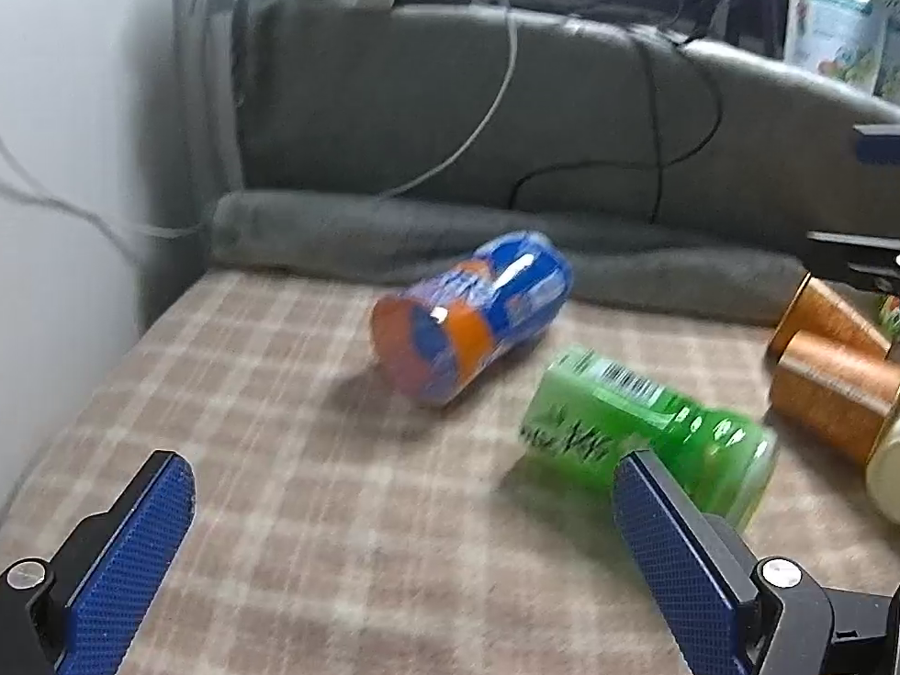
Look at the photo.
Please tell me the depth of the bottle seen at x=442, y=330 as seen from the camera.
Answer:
10.9 inches
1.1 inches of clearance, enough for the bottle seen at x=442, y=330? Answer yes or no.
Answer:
No
